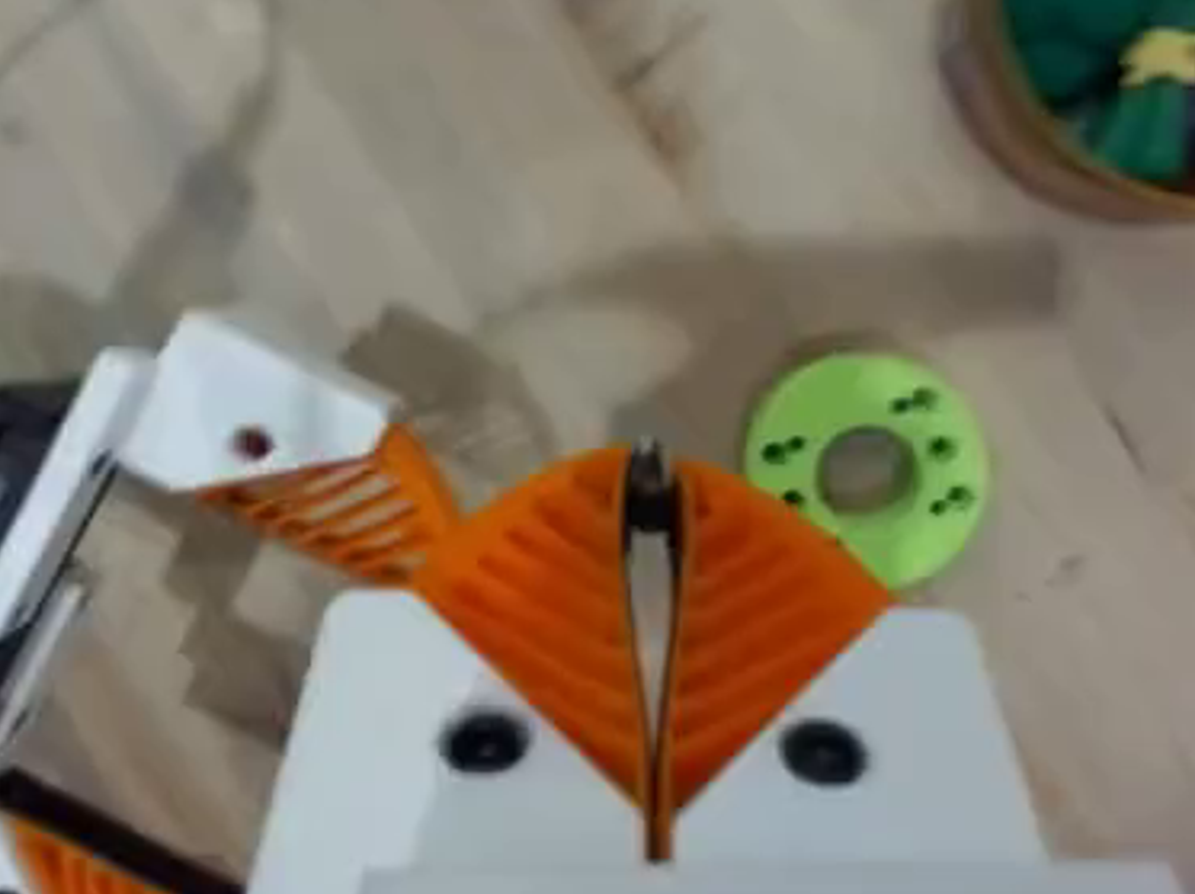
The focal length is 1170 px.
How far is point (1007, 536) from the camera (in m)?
0.443
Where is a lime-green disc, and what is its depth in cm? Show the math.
Position in the image: (850, 392)
Edge pixels: (783, 382), (974, 527)
Size in pixels = √((974 - 783)² + (527 - 382)²) = 240 px
Real size ≈ 8.9 cm
Depth = focal length · real size / size in pixels = 1170 · 8.9 / 240 = 43.4 cm
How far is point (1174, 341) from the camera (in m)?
0.429
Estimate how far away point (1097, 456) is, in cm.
43.7
